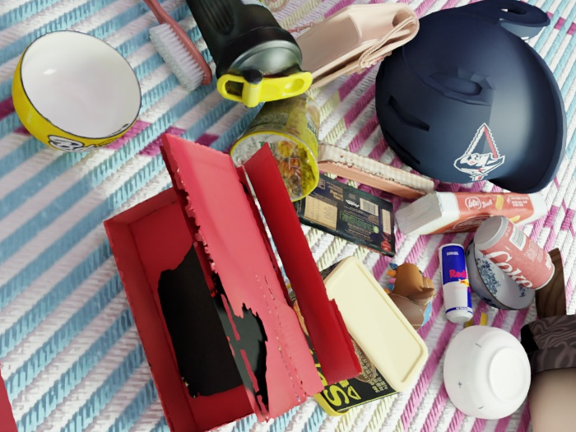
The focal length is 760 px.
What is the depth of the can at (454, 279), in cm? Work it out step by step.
Edges: (450, 243), (460, 324)
Physical span ≈ 10.2 cm
Apparent span = sqrt((460 - 450)^2 + (324 - 243)^2) = 82 px
Distance from the camera = focal length * physical span / apparent span = 760 * 10.2 / 82 = 94.5 cm
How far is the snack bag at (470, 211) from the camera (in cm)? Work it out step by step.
Edges: (394, 216), (546, 205)
Physical span ≈ 19.9 cm
Apparent span = sqrt((546 - 394)^2 + (216 - 205)^2) = 152 px
Distance from the camera = focal length * physical span / apparent span = 760 * 19.9 / 152 = 99.5 cm
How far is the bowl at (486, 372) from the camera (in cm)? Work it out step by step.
Edges: (488, 326), (488, 419)
Physical span ≈ 10.8 cm
Apparent span = 419 - 326 = 93 px
Distance from the camera = focal length * physical span / apparent span = 760 * 10.8 / 93 = 88.3 cm
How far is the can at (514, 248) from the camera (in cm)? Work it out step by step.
Edges: (481, 224), (548, 282)
Physical span ≈ 11.1 cm
Apparent span = sqrt((548 - 481)^2 + (282 - 224)^2) = 89 px
Distance from the camera = focal length * physical span / apparent span = 760 * 11.1 / 89 = 94.8 cm
